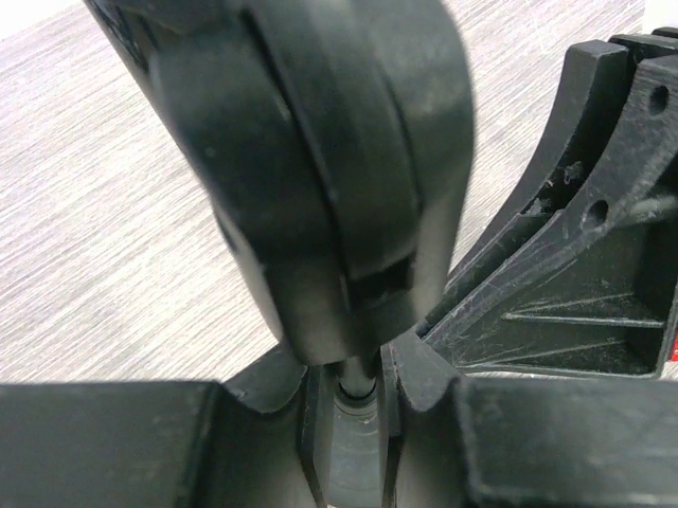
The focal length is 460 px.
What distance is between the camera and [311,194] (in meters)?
0.05

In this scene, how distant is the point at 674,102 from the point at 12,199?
18.02 inches

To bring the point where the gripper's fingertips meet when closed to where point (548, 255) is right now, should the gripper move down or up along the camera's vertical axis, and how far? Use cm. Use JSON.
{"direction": "up", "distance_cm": 1.8}

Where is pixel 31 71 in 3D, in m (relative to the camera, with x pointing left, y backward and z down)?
(0.300, -0.458, -0.179)

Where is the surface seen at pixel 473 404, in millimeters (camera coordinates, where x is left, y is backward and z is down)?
(-10, -34, 11)

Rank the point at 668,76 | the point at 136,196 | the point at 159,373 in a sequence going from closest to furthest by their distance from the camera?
the point at 668,76 < the point at 159,373 < the point at 136,196

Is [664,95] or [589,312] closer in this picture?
[664,95]

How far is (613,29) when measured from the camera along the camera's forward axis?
0.41m

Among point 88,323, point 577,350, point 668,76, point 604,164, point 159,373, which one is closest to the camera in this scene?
point 668,76

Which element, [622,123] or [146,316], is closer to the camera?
[622,123]

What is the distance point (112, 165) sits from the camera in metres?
0.40

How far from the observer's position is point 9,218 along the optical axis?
0.39 metres

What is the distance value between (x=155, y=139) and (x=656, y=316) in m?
0.40

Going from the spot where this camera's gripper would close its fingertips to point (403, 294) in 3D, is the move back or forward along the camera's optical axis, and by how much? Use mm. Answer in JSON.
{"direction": "back", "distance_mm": 85}

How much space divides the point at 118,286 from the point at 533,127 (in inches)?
13.98

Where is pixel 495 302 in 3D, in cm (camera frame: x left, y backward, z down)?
(-5.1, -14.6, 1.6)

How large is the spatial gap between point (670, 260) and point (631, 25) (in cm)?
40.3

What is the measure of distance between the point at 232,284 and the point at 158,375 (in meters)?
0.08

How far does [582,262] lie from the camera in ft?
0.45

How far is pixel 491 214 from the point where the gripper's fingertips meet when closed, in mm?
231

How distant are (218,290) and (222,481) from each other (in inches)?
12.22

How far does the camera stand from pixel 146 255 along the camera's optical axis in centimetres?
36.0

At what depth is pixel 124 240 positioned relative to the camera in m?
0.37

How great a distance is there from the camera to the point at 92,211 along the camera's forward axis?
382 millimetres

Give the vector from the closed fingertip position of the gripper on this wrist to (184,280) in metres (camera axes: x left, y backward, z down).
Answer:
(0.119, -0.198, 0.001)

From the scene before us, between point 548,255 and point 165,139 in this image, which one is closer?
point 548,255

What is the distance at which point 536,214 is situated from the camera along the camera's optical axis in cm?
15.9
